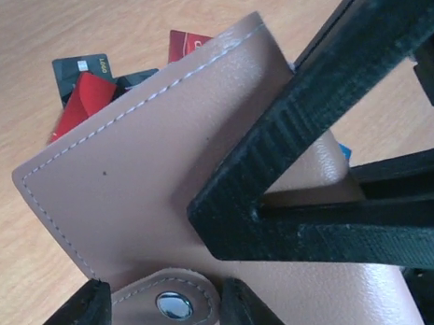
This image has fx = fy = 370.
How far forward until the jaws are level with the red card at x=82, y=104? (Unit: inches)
10.8
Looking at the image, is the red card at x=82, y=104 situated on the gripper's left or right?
left
